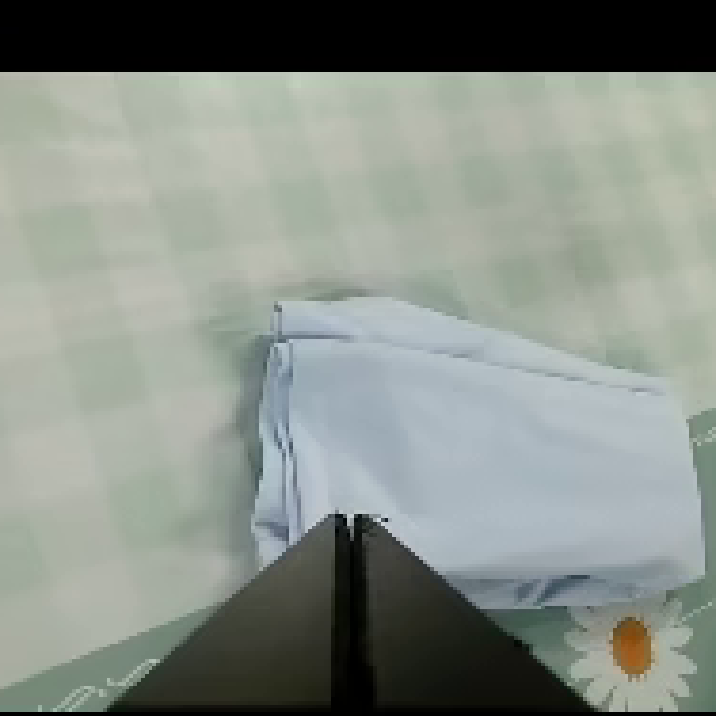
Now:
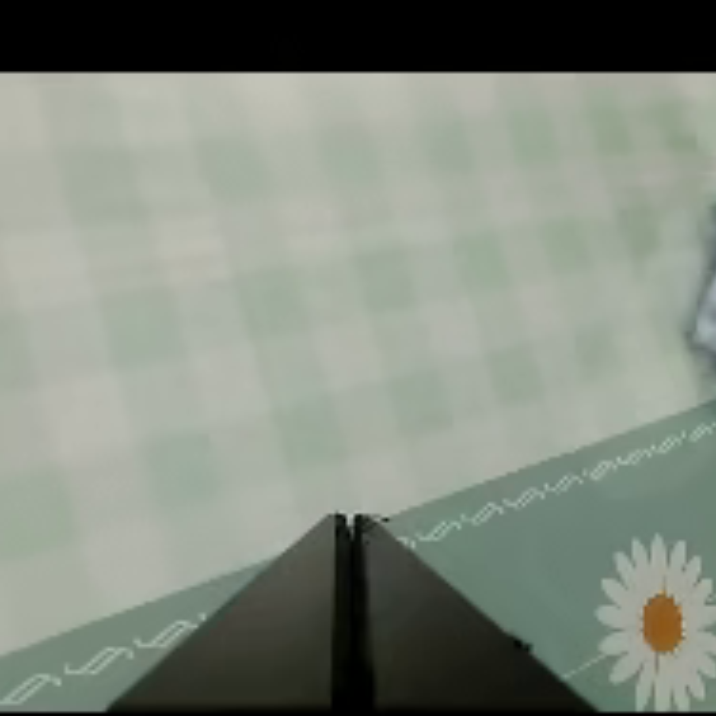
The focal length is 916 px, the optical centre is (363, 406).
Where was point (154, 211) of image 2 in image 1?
[114, 263]
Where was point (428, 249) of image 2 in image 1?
[384, 290]
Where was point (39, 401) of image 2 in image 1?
[6, 450]
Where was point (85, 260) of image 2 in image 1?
[48, 313]
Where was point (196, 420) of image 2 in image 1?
[160, 463]
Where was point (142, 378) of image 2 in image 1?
[107, 424]
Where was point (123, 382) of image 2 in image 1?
[88, 428]
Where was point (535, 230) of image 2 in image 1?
[488, 267]
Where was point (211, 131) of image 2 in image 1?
[168, 185]
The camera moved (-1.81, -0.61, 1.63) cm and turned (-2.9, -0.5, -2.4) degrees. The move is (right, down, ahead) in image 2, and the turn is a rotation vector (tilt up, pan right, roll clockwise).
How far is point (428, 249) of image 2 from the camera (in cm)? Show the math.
Same point in image 1: (384, 290)
Lens distortion: small
Without the rotation = (384, 290) rotated by (2.9, 0.5, 2.4) degrees = (398, 244)
Disparity in x = 398 - 428 = -30 px
Pixels from centre = 398 - 363 = 35 px
Depth = (focal length · move right - pixels from centre · move ahead) / disparity = (916 · (-1.81) - 35 · 1.63) / (-30) = (-1657.96 - 57.05) / (-30) = -1715.01 / (-30) = 57.2 cm
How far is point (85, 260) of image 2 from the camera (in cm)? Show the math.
Same point in image 1: (48, 313)
Lens distortion: small
Without the rotation = (48, 313) rotated by (2.9, 0.5, 2.4) degrees = (60, 253)
Disparity in x = 60 - 85 = -25 px
Pixels from centre = 60 - 363 = -303 px
Depth = (focal length · move right - pixels from centre · move ahead) / disparity = (916 · (-1.81) - (-303) · 1.63) / (-25) = (-1657.96 - (-493.89)) / (-25) = -1164.07 / (-25) = 46.6 cm
